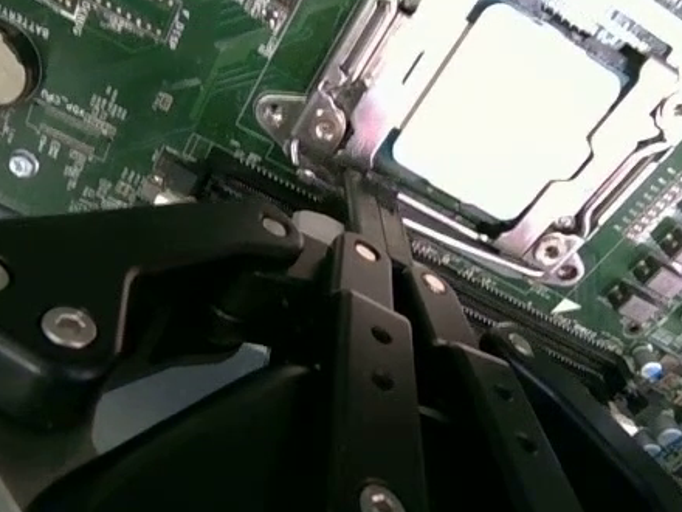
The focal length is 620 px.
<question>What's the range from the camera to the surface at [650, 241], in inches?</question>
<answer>I'd estimate 6.8 in.</answer>
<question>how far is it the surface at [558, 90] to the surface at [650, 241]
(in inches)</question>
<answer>It's about 2.3 in.</answer>
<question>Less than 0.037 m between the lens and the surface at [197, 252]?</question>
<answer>No.</answer>
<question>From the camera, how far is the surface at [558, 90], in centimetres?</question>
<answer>Depth: 14.2 cm.</answer>
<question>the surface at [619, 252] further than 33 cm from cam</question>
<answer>No.</answer>
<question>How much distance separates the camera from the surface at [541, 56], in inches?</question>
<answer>The depth is 5.4 in.</answer>
